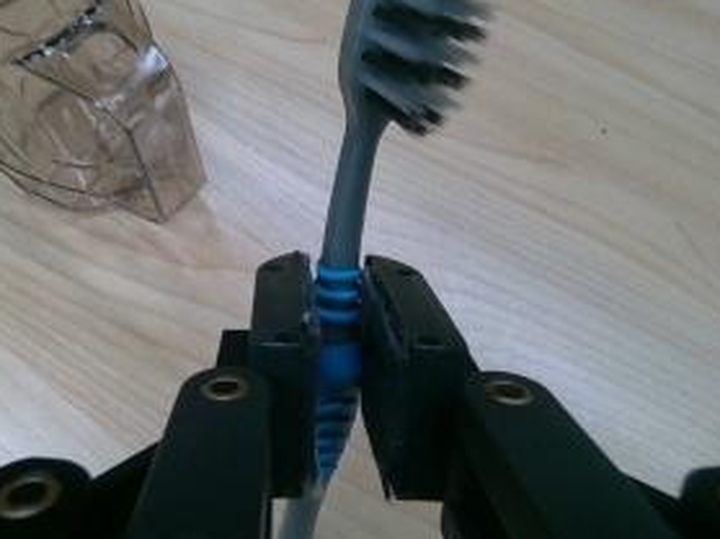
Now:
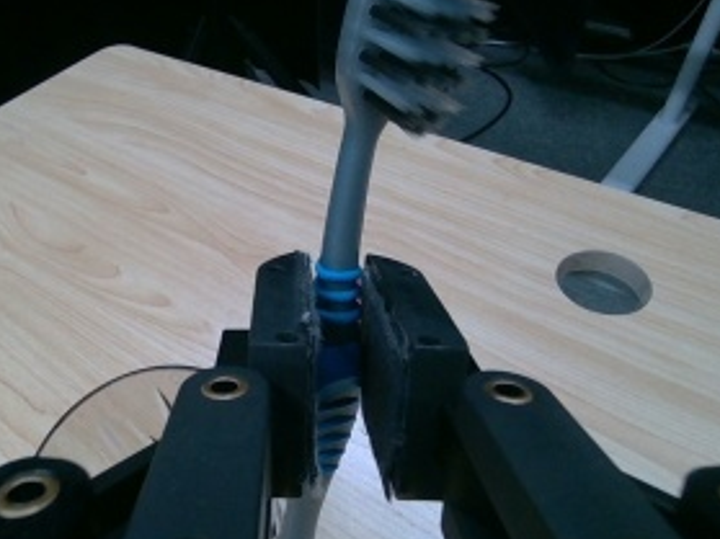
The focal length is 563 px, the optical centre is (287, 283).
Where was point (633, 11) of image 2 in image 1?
out of view
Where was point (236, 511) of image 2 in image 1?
on the gripper
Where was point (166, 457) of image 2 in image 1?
on the gripper
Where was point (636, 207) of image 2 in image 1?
out of view
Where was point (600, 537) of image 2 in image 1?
on the gripper
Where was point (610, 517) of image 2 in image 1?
on the gripper
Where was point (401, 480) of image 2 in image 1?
on the gripper
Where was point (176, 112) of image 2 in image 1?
out of view
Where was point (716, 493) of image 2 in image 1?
on the gripper
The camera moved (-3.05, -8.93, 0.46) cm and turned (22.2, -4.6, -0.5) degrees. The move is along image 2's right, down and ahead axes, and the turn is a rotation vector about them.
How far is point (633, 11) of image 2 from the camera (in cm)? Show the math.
In image 1: out of view, so can't triangulate
Depth ~ 175.1 cm
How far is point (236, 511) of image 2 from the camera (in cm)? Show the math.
In image 1: it moves with the camera, so can't triangulate
Depth ~ 5.4 cm
